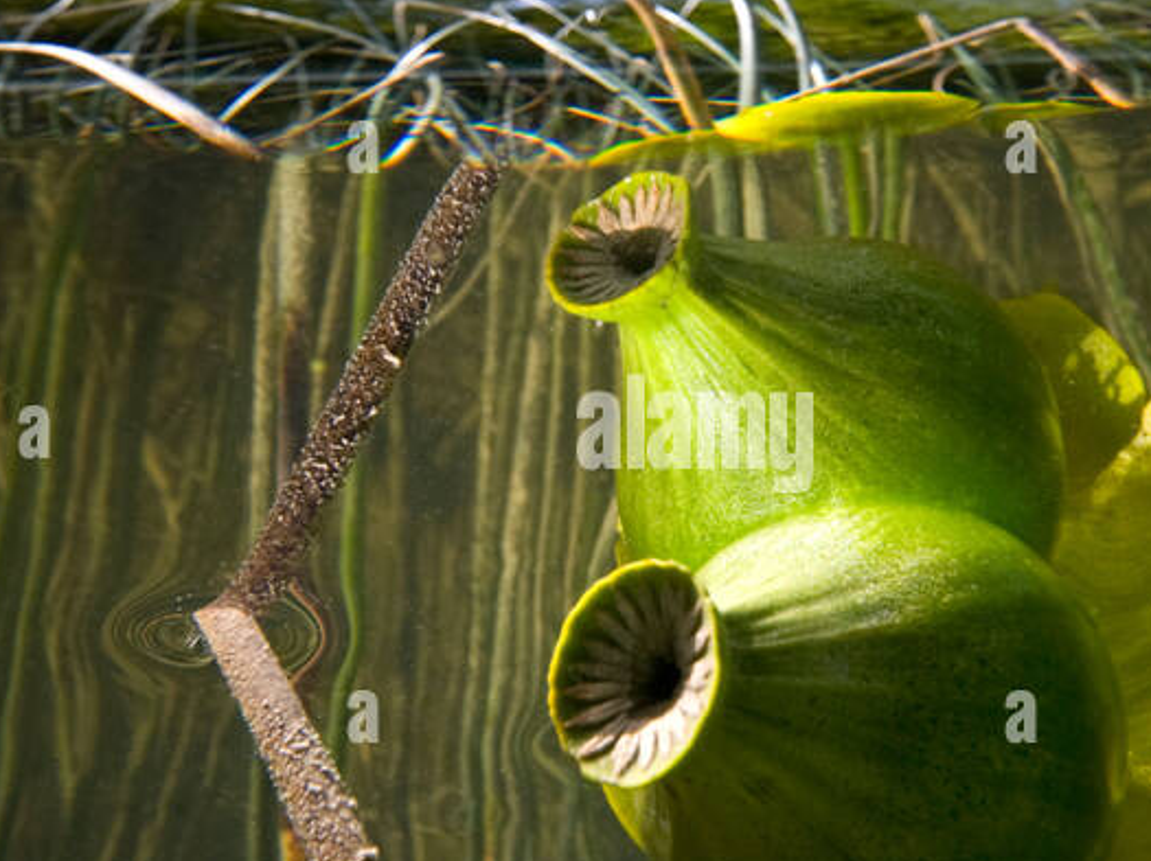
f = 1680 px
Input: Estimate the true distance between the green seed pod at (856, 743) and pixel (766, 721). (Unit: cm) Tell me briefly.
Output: Roughly 0.6 cm.
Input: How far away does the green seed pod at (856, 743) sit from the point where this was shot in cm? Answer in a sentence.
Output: That's 10.2 cm.
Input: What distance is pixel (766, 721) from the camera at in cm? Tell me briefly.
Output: 10.1 cm.
